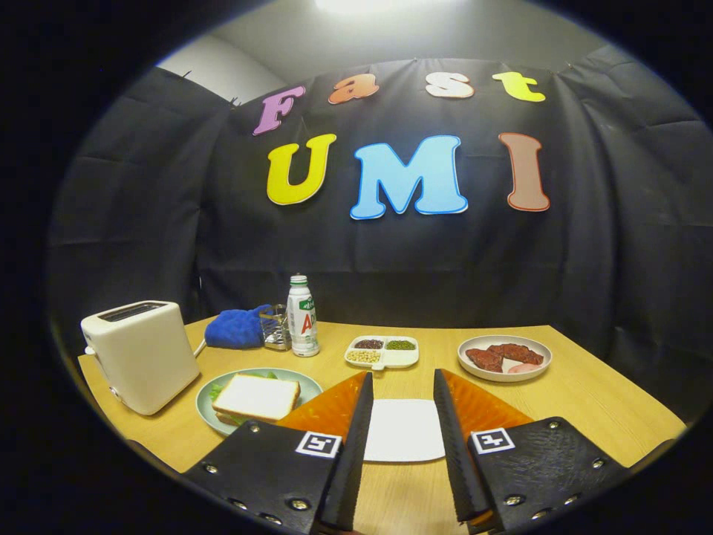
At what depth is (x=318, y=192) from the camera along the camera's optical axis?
822 millimetres

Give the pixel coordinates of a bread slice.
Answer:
[257, 396]

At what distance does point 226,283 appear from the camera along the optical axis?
1017 millimetres

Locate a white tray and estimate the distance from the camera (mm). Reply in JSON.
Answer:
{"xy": [404, 431], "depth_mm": 241}

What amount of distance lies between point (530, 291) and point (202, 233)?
1457 mm

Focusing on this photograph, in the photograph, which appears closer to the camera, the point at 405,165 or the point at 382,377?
the point at 382,377

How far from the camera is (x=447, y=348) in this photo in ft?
1.73

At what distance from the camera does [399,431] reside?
9.56 inches

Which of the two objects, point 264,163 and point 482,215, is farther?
point 264,163

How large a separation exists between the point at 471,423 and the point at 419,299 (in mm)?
642

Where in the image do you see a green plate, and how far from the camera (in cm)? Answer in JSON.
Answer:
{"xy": [304, 380], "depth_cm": 37.1}

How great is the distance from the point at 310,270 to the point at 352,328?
0.888 feet

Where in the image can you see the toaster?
[140, 353]

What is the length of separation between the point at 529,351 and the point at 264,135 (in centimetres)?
137.9

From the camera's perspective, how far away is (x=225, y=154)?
1042mm

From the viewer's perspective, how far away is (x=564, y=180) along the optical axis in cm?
48.3

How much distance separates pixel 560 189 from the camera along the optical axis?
0.49m

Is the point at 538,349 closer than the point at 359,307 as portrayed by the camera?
Yes

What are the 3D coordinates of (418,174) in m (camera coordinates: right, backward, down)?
(0.172, -0.661, -0.319)

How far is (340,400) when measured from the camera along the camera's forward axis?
0.11 metres

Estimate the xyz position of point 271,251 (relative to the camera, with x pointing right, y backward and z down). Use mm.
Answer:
(-332, -904, -72)

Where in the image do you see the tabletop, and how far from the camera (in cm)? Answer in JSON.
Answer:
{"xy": [590, 401], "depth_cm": 17.6}
